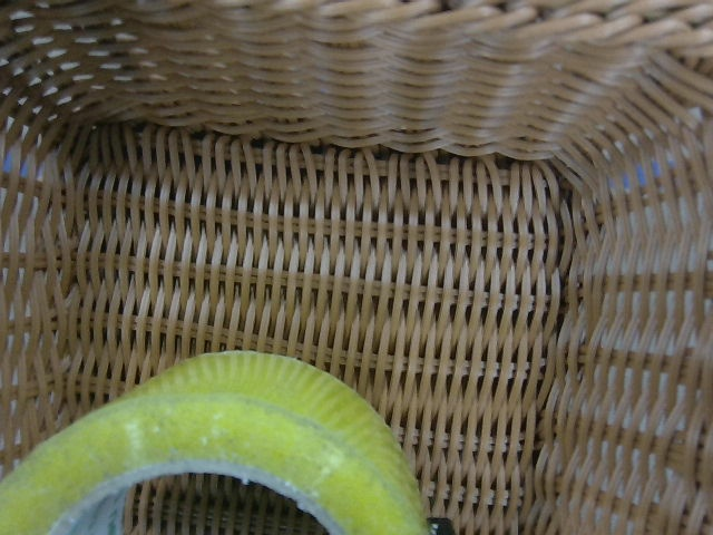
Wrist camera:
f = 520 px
Tell me the distance from the viewpoint to the spot at pixel (145, 33).
[1] 6 cm
[2] 13 cm
Answer: [2]
Are the camera and the spot at pixel (695, 30) more than 20 cm apart?
[1] No
[2] Yes
Answer: [1]
distance camera the spot at pixel (489, 300)
[1] 18 cm
[2] 9 cm
Answer: [1]
camera to the spot at pixel (79, 31) distance pls
[1] 32 cm
[2] 50 cm
[3] 21 cm
[4] 14 cm
Answer: [4]
Is the spot at pixel (488, 476) in excess of 8.3 cm from the lens?
[1] No
[2] Yes
Answer: [2]
Looking at this photo, what's the depth of the spot at pixel (156, 244)?
[1] 18 cm
[2] 12 cm
[3] 5 cm
[4] 7 cm
Answer: [1]
Estimate the distance from the camera to the spot at pixel (163, 328).
[1] 11 cm
[2] 18 cm
Answer: [2]
Distance from the spot at pixel (156, 244) to the spot at pixel (163, 328)?
[1] 3 cm
[2] 1 cm
[3] 6 cm
[4] 13 cm
Answer: [1]
